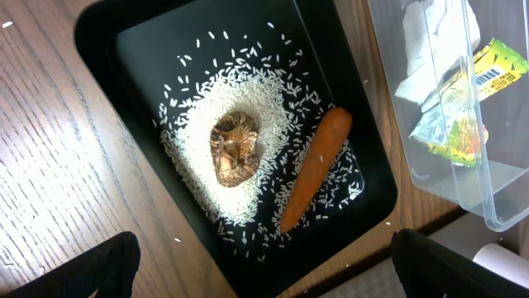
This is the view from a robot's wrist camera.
Can you see if the black tray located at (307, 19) is left of the fingertips?
=> no
Compute the distance along the gripper's forward axis from the finger tips to the black tray. [millimetres]
=> 203mm
gripper to the carrot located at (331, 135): go left or go right?
=> right
How far ahead along the tool axis is the carrot from the TCP? [millimetres]
=> 162mm
